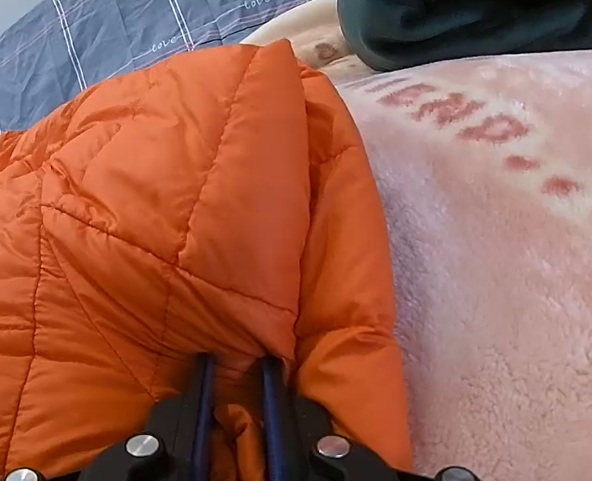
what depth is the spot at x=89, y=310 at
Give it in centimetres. 10.8
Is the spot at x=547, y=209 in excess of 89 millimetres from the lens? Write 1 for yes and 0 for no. 1
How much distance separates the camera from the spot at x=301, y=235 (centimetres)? 12.3
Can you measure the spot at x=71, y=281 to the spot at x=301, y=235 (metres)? 0.072
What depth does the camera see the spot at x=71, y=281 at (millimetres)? 109
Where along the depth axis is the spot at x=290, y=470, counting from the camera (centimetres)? 7.5
